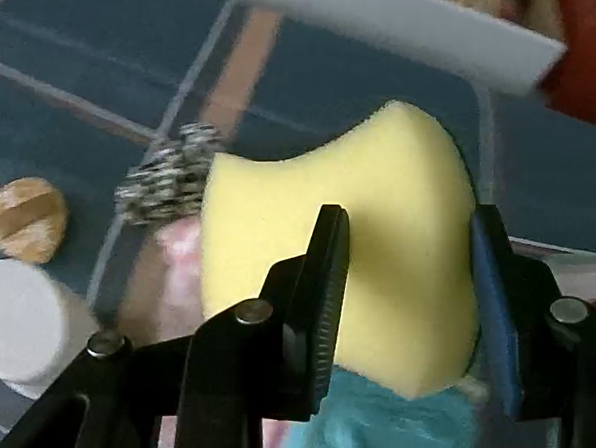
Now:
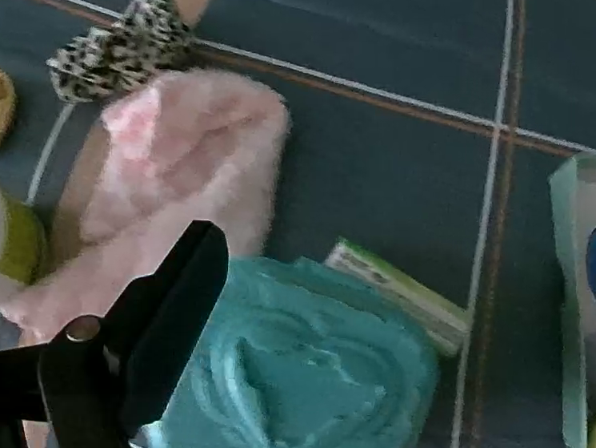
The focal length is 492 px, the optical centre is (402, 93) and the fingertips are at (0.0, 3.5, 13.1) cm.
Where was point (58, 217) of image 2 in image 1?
[121, 324]
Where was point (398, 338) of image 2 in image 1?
[453, 404]
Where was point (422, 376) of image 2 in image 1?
[473, 429]
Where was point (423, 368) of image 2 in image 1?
[473, 423]
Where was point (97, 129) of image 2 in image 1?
[150, 246]
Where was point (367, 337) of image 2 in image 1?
[433, 406]
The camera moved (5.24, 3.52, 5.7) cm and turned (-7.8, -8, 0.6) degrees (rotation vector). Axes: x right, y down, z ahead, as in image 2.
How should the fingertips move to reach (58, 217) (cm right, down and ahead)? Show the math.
Same point in image 1: (121, 324)
Lens distortion: too large to triangulate
Estimated depth ≈ 20.1 cm
Right of the camera ≈ -17.7 cm
Down from the camera ≈ 6.3 cm
From the fingertips = (right, down, depth) − fingertips = (-17.7, 6.3, 20.1) − (0.0, 3.5, 13.1) = (-17.7, 2.8, 7.0) cm
Would closing now pinch that exact spot? no
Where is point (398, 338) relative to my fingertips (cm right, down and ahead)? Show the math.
Same point in image 1: (453, 404)
Lens distortion: too large to triangulate
Estimated depth ≈ 14.1 cm
Right of the camera ≈ -0.1 cm
Down from the camera ≈ 7.7 cm
From the fingertips = (right, down, depth) − fingertips = (-0.1, 7.7, 14.1) − (0.0, 3.5, 13.1) = (-0.1, 4.2, 1.0) cm
Would closing now pinch that exact spot? no
